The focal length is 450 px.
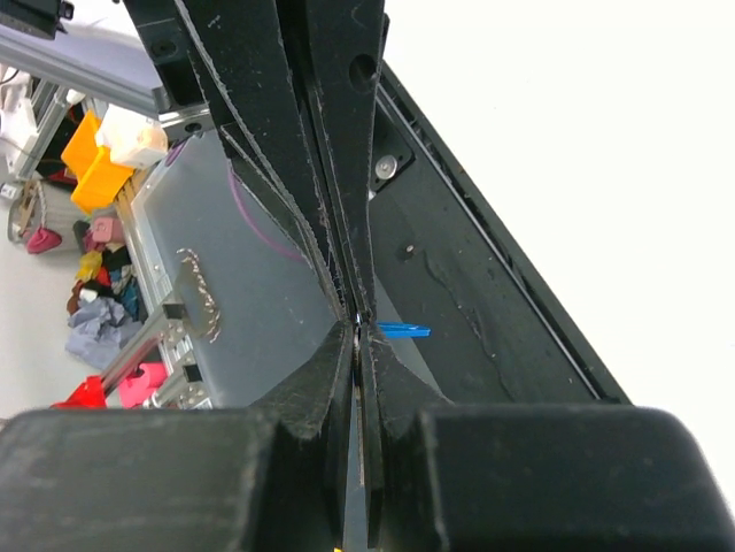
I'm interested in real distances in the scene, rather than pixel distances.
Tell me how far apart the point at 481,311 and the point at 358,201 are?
37.5 cm

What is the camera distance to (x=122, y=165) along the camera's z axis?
866mm

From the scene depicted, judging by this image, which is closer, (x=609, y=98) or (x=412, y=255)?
(x=609, y=98)

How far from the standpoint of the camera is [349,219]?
0.134 m

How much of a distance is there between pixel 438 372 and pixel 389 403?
44.0cm

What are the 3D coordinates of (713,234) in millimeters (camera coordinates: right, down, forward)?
(288, -33, 369)

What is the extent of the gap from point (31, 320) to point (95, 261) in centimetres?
42.4

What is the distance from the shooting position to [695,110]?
0.382 m

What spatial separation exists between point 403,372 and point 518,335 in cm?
38.9

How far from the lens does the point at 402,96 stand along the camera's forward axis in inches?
22.02

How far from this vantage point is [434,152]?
529mm

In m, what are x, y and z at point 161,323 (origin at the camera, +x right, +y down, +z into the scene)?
(-0.357, 0.086, 0.788)

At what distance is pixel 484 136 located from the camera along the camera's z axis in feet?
1.619

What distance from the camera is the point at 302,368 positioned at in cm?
10.1

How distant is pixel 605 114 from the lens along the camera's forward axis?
0.423 m

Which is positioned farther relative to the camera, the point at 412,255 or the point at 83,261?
the point at 83,261

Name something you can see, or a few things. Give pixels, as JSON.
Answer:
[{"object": "blue keyring", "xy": [402, 331]}]
